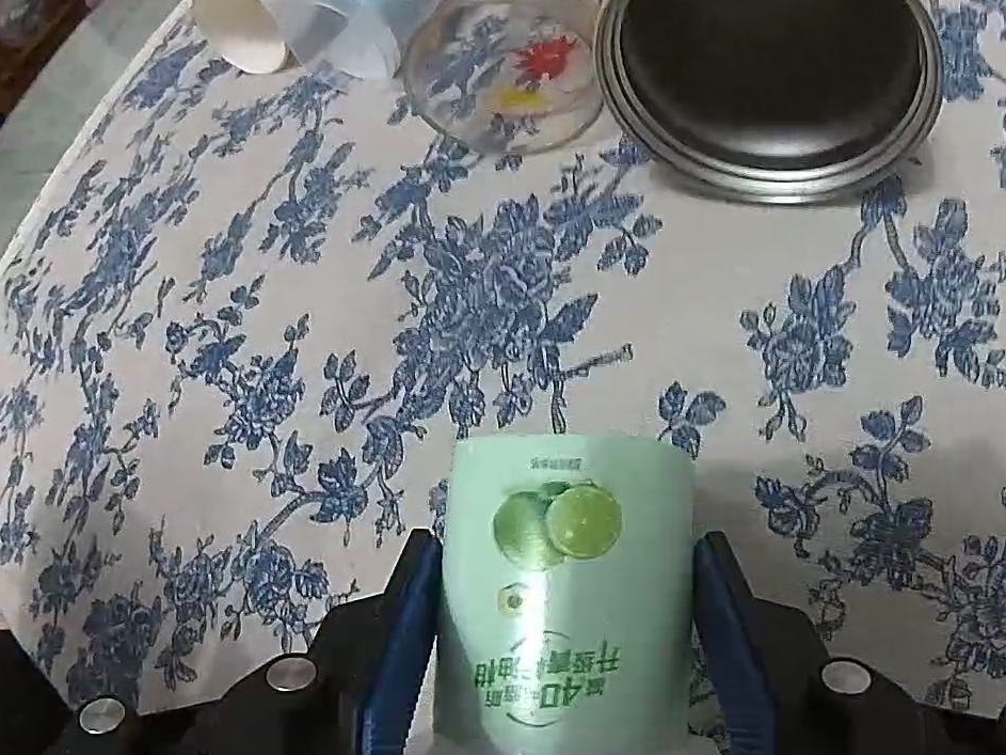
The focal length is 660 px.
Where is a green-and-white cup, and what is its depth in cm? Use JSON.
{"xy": [567, 609], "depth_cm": 9.7}
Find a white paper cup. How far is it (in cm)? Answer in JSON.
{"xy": [246, 1], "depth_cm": 26.9}
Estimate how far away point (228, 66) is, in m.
0.33
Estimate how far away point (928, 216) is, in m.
0.17
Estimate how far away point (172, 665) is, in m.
0.18
